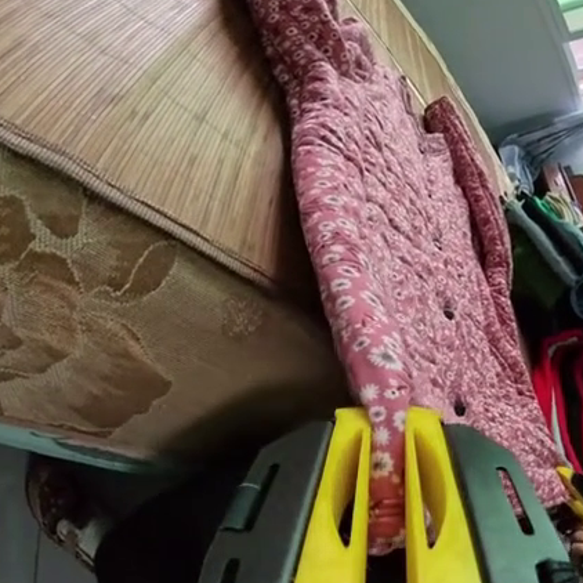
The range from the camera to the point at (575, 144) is 89.8 inches.
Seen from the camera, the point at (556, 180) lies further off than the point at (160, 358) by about 73.6 inches.
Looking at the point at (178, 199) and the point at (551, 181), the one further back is the point at (551, 181).
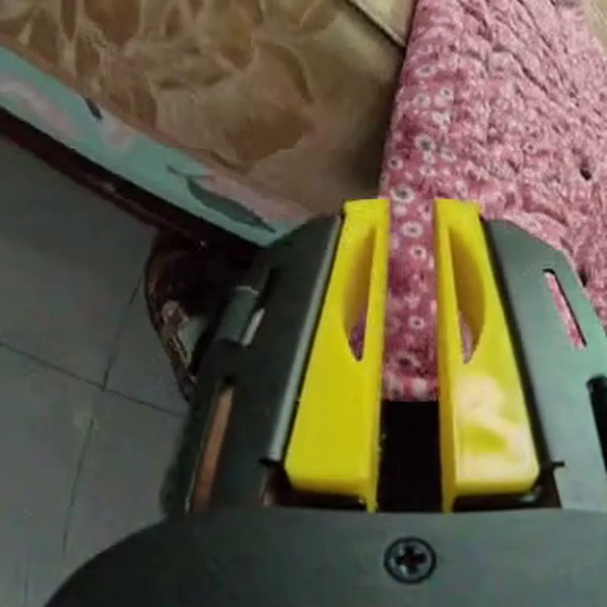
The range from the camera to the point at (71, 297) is 28.3 inches.
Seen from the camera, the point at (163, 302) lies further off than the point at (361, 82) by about 17.8 inches.
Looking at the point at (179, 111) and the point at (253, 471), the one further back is the point at (179, 111).
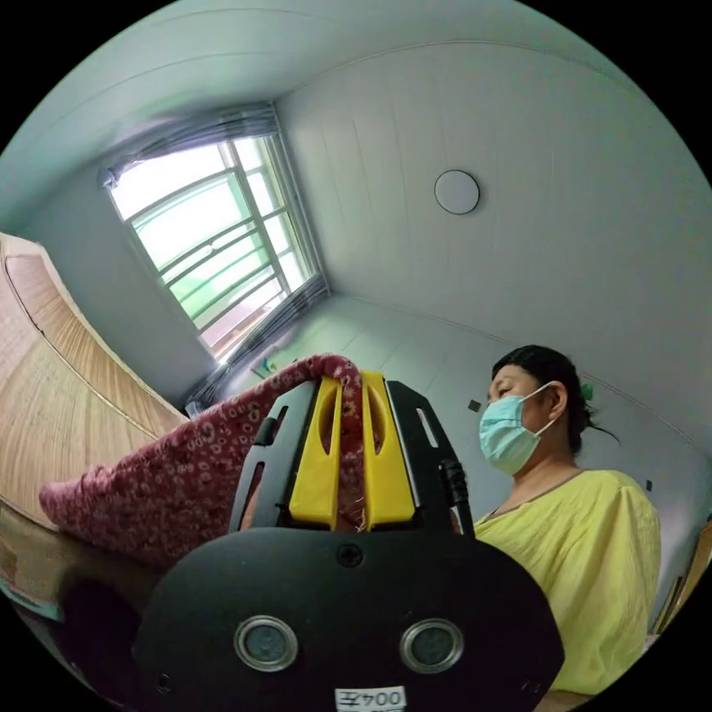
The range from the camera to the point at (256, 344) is 119.9 inches.
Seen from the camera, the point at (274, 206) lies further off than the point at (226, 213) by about 17.0 inches.
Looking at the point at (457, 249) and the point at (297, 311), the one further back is the point at (297, 311).
